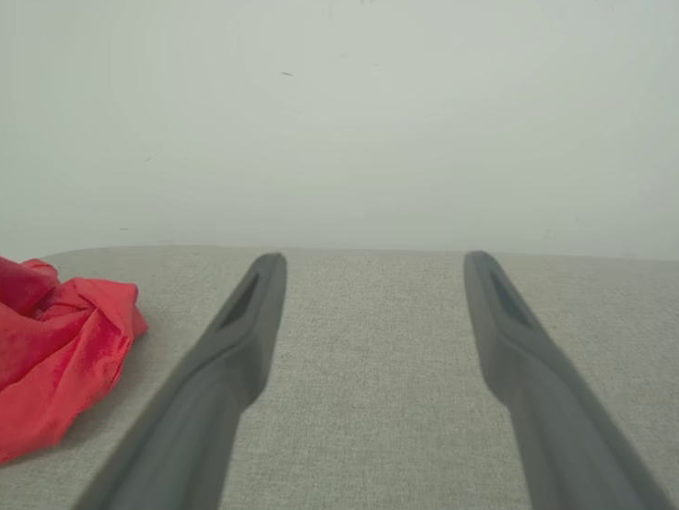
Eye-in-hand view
is the surface at (559, 12) closer than 250 millimeters to the camera
(yes/no)
Answer:
no
is the surface at (652, 266) closer than 990 millimeters to the camera
(yes/no)
Answer:
yes
is the surface at (255, 68) closer than 300 millimeters to the camera
(yes/no)
Answer:
no
is the surface at (488, 128) closer than 700 millimeters to the camera
(yes/no)
Answer:
yes
is the surface at (298, 29) closer than 300 millimeters to the camera
(yes/no)
Answer:
no
is the surface at (357, 148) closer than 790 millimeters to the camera
(yes/no)
Answer:
yes
What depth does the camera see the surface at (370, 452) at in mm?
Answer:
Around 253 millimeters.
Distance of the surface at (255, 68) relative to the surface at (488, 128) in mm?
Answer:
approx 318 millimeters
